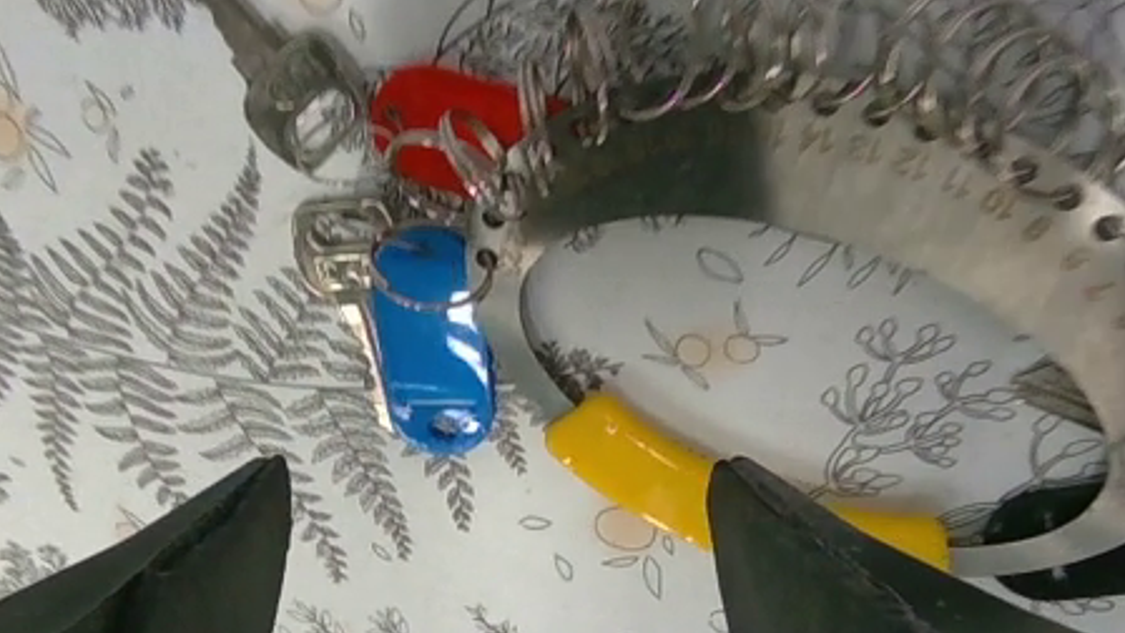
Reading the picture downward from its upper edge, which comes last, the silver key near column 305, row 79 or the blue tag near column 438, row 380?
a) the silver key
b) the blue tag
b
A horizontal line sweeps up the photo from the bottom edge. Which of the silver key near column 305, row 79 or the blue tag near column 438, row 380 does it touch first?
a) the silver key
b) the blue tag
b
